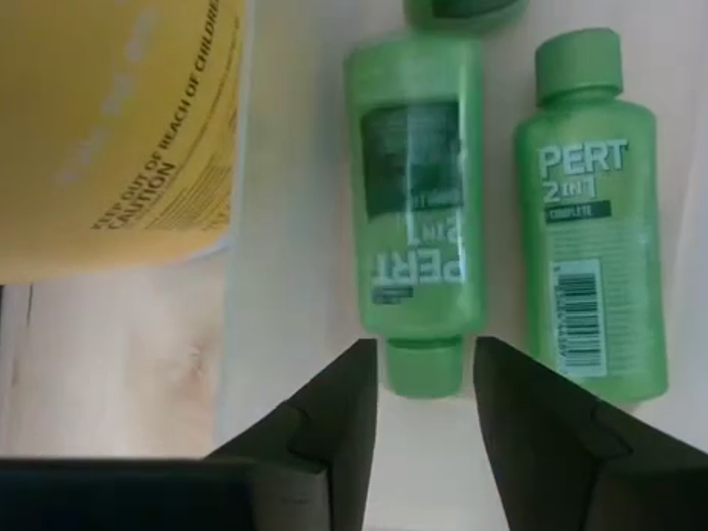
Can you tell me whether point (116, 164) or point (679, 337) is closer to the camera?
A: point (679, 337)
B: point (116, 164)
Answer: B
Give me the range from the camera to point (333, 426).
A: 4.0 cm
B: 10.8 cm
C: 17.9 cm
D: 6.5 cm
Answer: D
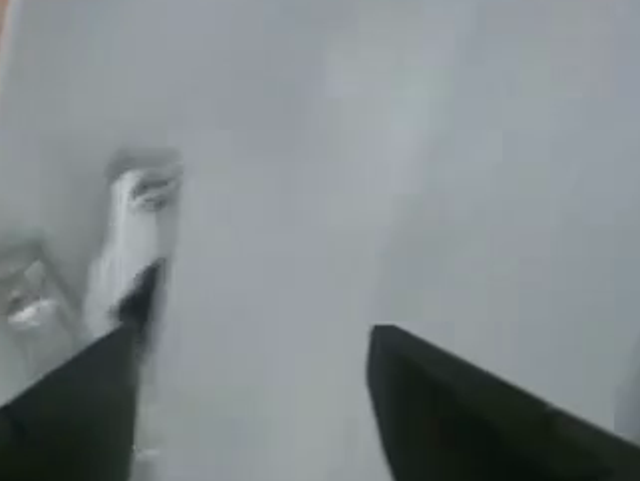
Can you tell me whether point (248, 436) or point (483, 378) is closer to the camera?
A: point (483, 378)
B: point (248, 436)
Answer: A
Give me the range from the camera to point (347, 206).
A: 12.0 cm
B: 19.5 cm
Answer: B
